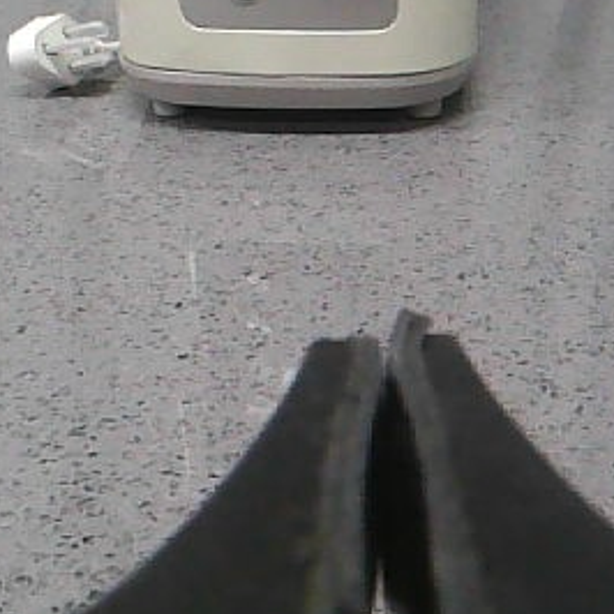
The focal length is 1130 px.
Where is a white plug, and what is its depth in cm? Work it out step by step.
Location: (58, 51)
Endpoints: (16, 70), (105, 26)
Apparent size = √((105 − 16)² + (70 − 26)²) = 99 px
True size ≈ 4.2 cm
Depth = focal length × true size / apparent size = 1130 × 4.2 / 99 = 47.9 cm
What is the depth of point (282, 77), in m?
0.440
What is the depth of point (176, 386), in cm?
28.7
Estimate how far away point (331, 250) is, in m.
0.359
